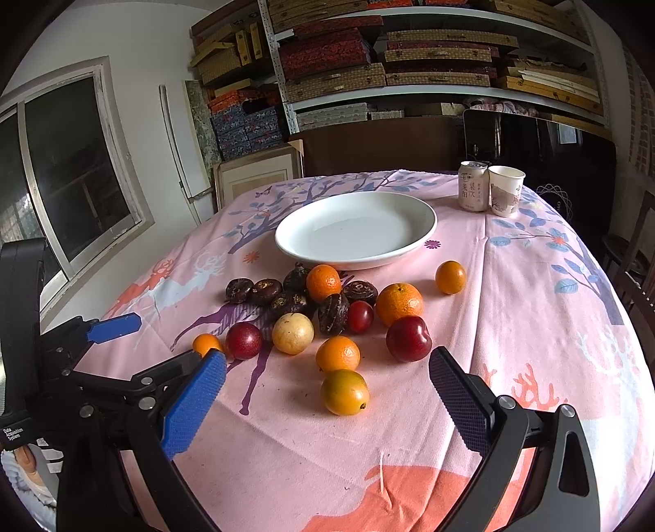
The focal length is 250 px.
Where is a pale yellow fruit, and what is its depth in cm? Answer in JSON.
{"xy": [293, 332], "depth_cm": 23.2}
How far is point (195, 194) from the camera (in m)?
1.415
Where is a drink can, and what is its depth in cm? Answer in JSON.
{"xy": [474, 184], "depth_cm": 38.3}
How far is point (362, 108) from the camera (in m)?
1.101
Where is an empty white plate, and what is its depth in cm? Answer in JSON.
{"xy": [355, 228], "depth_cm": 42.2}
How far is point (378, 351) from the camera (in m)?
0.228
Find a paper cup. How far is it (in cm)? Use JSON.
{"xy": [506, 190], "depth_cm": 34.1}
